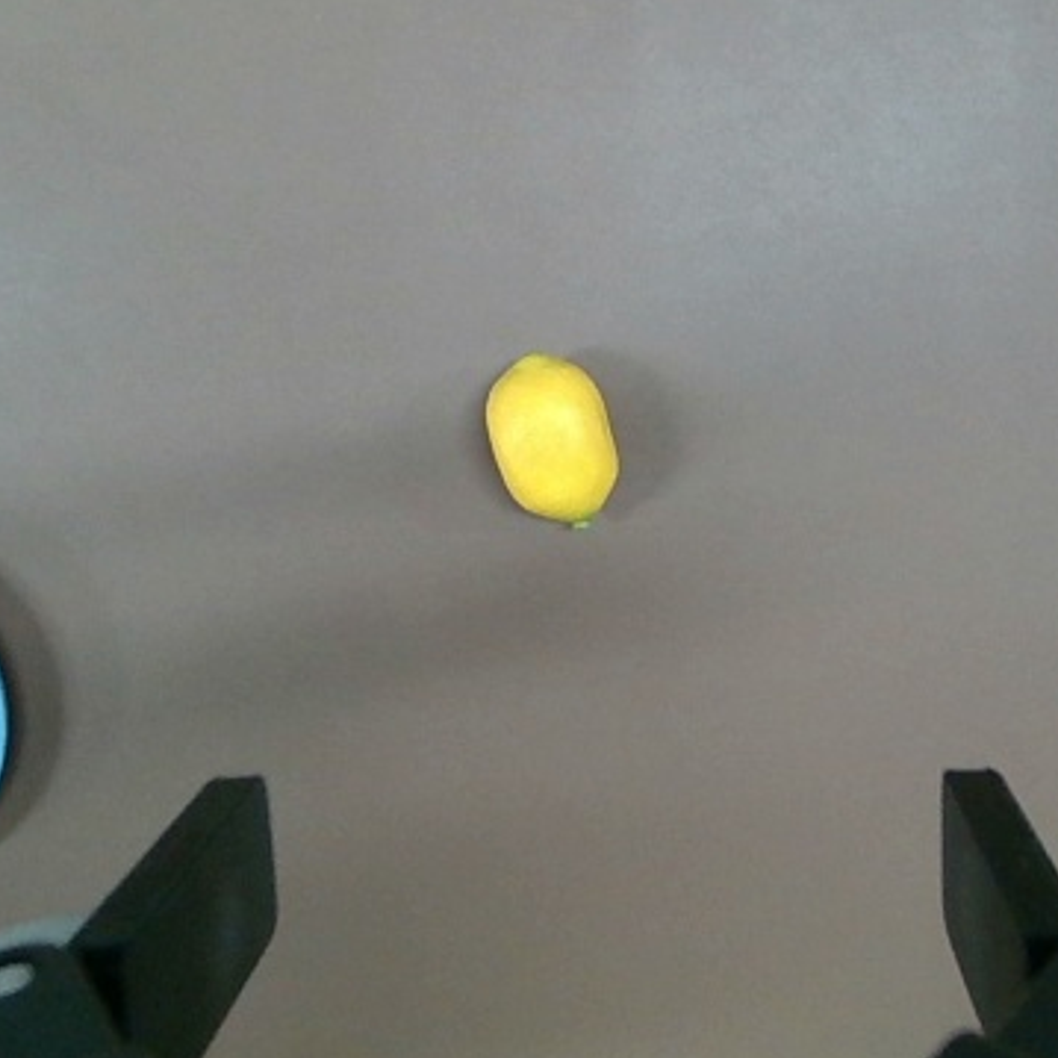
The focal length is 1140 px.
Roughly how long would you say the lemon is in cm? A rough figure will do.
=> About 9 centimetres
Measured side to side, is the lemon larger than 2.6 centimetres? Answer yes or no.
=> Yes
